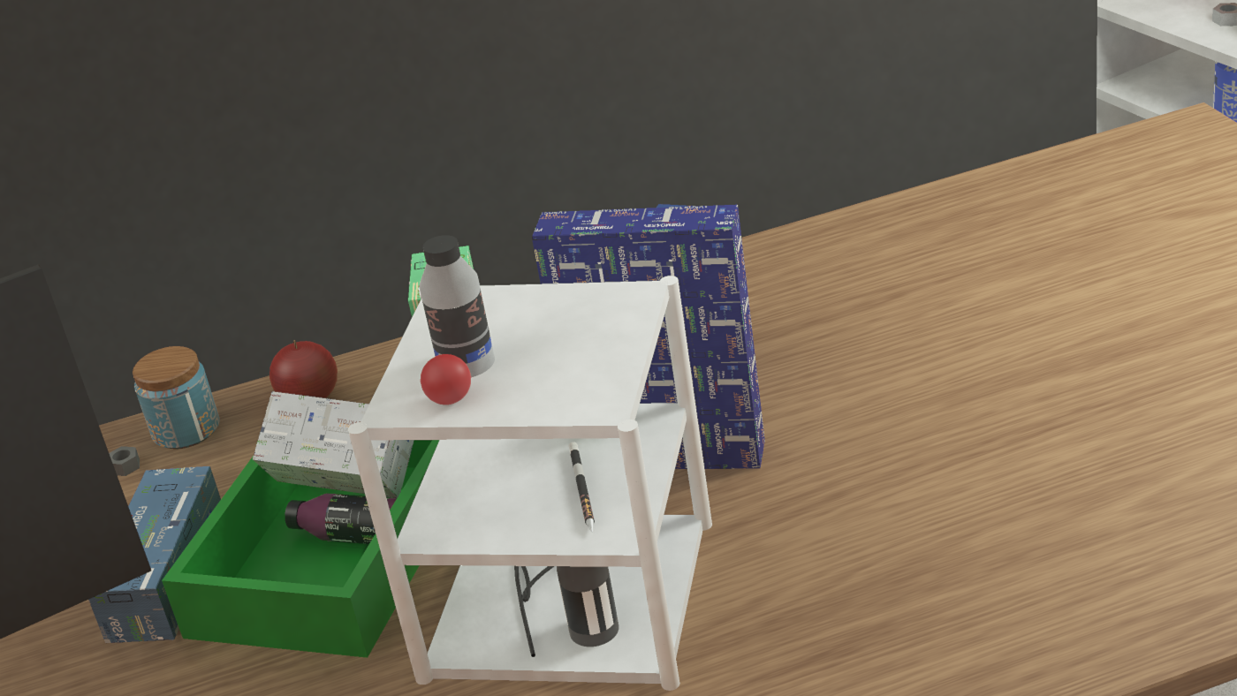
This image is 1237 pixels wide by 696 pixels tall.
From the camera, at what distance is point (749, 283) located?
215.5 cm

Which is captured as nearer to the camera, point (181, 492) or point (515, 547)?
point (515, 547)

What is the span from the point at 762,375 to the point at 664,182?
1.962 ft

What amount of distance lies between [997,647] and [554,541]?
1.330 feet

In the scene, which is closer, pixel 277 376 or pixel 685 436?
pixel 685 436

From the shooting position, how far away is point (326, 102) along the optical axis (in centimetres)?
229.2

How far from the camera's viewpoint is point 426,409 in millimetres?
1500

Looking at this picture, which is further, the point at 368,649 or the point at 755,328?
the point at 755,328

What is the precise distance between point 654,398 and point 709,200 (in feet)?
2.584

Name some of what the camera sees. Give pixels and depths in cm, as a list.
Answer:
- nut (125,460): 198.8 cm

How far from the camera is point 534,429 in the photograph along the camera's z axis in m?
1.459

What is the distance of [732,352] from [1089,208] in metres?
0.660

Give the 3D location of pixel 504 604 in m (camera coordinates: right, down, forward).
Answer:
(-0.109, 0.246, 1.697)

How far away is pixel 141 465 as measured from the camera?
2.006 meters

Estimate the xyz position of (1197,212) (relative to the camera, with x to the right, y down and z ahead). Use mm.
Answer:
(703, -165, 2150)

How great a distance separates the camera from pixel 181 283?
2349 millimetres

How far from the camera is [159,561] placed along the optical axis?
68.51 inches

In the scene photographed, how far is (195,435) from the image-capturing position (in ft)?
6.609
